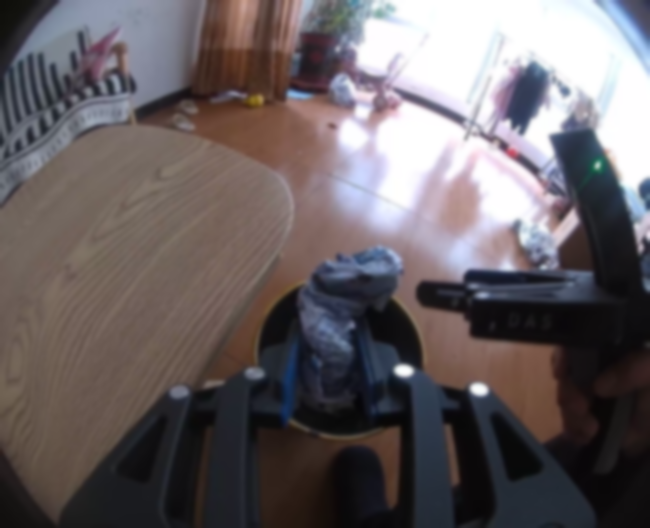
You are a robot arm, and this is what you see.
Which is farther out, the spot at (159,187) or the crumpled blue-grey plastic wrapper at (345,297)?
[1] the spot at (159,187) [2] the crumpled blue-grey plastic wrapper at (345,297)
1
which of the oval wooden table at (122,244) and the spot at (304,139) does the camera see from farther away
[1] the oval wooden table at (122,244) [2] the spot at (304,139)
2
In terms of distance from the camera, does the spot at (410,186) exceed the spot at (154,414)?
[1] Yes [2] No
1
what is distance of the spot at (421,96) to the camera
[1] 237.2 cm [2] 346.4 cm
1
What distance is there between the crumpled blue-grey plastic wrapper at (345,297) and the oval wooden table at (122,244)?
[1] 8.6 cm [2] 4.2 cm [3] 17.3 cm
3
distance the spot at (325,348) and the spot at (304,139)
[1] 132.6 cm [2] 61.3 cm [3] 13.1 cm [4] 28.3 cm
1
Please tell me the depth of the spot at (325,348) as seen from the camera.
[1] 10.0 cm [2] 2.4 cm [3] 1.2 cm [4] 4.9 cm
1
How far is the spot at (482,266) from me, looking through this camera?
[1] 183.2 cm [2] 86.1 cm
2
